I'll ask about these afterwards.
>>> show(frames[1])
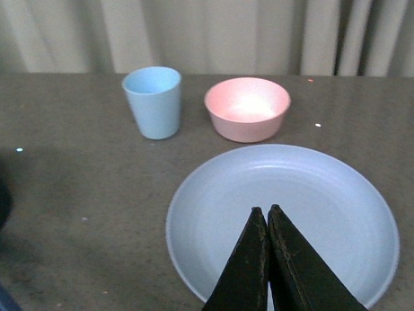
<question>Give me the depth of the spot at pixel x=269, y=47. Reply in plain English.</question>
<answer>Somewhere near 62.0 centimetres.</answer>
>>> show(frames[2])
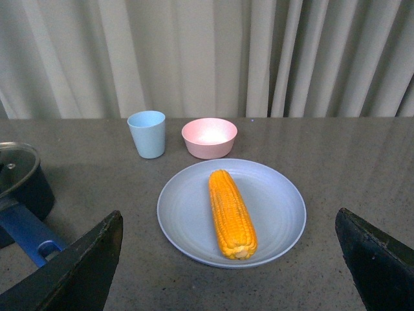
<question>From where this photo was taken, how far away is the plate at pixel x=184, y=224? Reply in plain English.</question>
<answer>Close to 38.4 centimetres.</answer>
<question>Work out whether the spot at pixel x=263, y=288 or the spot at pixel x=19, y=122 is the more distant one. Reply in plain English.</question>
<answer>Farther: the spot at pixel x=19, y=122</answer>
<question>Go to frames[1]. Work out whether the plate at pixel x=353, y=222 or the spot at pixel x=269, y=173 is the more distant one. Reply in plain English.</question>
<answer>It would be the spot at pixel x=269, y=173.</answer>
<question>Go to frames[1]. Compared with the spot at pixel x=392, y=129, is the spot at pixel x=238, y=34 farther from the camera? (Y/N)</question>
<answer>Y</answer>
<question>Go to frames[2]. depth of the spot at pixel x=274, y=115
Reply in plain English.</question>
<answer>Around 70.4 centimetres.</answer>
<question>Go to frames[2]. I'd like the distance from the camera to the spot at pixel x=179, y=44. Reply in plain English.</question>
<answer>Roughly 61.5 centimetres from the viewpoint.</answer>
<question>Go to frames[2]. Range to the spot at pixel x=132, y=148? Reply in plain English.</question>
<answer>57.9 centimetres, roughly.</answer>
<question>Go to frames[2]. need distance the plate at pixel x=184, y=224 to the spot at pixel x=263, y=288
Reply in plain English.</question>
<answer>Just about 13.9 centimetres.</answer>
